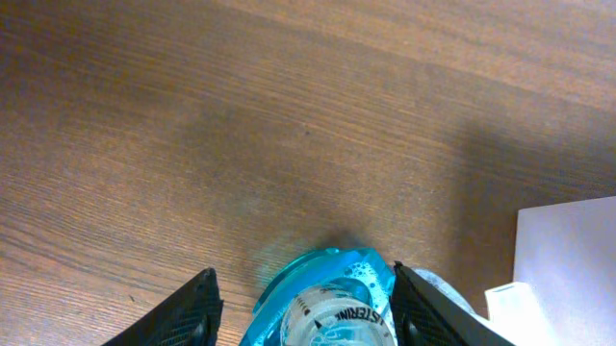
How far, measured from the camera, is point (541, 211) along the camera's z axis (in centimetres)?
25.5

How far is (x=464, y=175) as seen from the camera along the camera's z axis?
28.7 cm

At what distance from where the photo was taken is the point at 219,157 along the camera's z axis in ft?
0.893

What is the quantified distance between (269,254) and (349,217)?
0.074 m

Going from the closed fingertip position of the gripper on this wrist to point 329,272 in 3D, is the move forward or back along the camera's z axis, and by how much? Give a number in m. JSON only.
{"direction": "forward", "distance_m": 0.037}

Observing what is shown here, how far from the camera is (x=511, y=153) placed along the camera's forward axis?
297 mm

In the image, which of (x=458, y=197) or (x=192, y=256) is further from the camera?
(x=458, y=197)

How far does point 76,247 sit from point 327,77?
259mm

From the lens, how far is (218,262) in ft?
0.827

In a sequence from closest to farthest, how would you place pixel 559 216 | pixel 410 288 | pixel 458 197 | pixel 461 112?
pixel 410 288 → pixel 559 216 → pixel 458 197 → pixel 461 112

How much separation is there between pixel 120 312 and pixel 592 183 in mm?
432

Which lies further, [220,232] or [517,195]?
[517,195]

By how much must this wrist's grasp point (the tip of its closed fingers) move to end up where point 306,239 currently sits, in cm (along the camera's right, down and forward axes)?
(-0.1, 2.1, 16.7)

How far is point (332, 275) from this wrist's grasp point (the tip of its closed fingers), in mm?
38

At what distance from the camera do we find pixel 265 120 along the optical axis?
0.931 ft

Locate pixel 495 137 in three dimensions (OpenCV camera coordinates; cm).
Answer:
(18.0, -3.5, 29.9)

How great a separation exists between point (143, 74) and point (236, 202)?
0.488ft

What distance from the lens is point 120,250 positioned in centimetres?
24.8

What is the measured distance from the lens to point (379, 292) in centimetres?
13.5

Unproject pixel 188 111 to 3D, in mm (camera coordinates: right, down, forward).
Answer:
(-109, -57, 281)

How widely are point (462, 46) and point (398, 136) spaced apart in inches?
5.01

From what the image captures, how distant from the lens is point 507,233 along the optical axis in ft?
0.913

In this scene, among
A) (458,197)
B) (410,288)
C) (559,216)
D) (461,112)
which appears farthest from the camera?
(461,112)

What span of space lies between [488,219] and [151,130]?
0.310 meters

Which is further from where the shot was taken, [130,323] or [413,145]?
[413,145]

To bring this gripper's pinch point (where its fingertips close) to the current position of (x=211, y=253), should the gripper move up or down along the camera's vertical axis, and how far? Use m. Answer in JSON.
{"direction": "down", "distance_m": 0.031}

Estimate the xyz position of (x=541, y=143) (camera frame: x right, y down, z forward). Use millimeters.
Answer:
(227, -30, 302)
